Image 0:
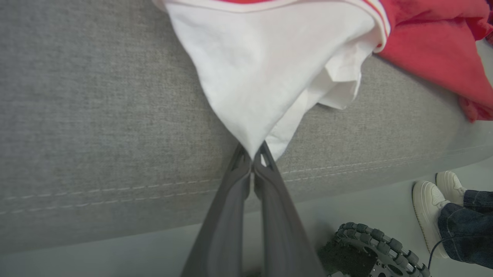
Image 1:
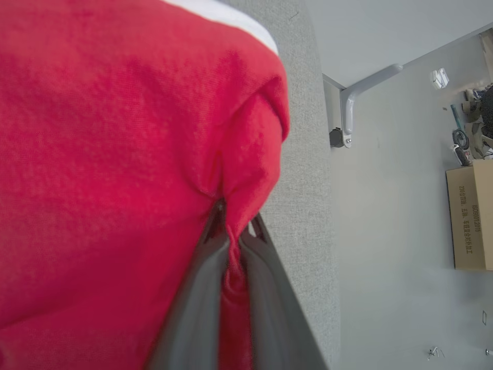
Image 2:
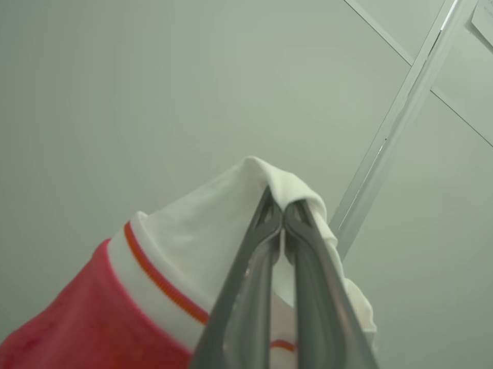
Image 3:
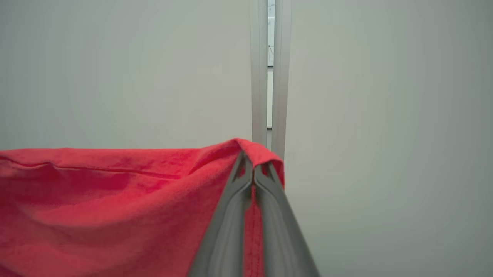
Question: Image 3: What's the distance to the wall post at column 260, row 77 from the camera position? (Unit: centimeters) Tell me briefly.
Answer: Roughly 43.3 cm.

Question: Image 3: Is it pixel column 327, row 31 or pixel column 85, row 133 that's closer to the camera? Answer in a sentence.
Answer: Pixel column 327, row 31 is closer to the camera.

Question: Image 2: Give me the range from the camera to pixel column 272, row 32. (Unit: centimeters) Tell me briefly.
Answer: Close to 49.5 cm.

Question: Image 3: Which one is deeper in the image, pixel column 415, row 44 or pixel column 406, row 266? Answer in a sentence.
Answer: Pixel column 406, row 266 is further.

